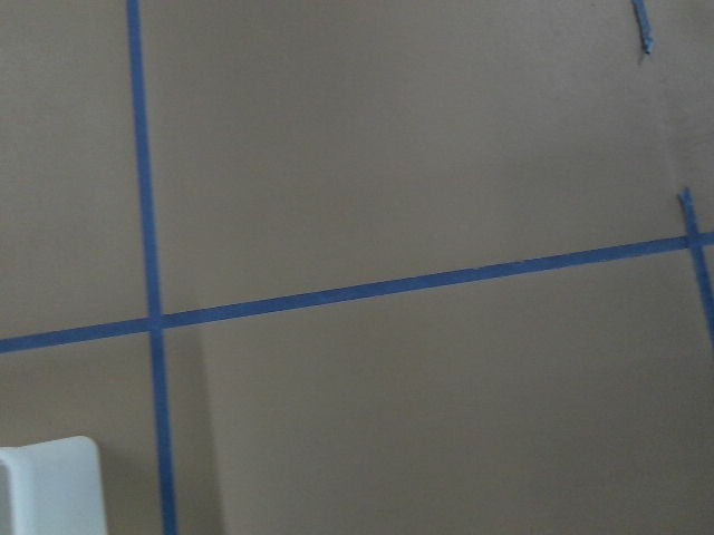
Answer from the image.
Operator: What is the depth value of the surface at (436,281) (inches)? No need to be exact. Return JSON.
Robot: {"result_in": 15}
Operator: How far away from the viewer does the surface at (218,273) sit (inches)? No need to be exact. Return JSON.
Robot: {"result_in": 15}
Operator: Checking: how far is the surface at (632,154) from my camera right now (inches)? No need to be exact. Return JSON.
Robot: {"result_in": 15}
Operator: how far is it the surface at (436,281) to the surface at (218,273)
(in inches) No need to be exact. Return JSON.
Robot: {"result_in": 6}
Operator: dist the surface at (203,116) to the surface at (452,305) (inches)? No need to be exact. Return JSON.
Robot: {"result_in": 9}
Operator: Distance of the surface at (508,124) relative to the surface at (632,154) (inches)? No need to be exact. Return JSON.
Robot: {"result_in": 4}
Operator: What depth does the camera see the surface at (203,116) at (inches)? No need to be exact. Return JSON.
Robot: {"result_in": 15}
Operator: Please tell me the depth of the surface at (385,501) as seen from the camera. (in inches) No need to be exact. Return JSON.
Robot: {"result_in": 14}
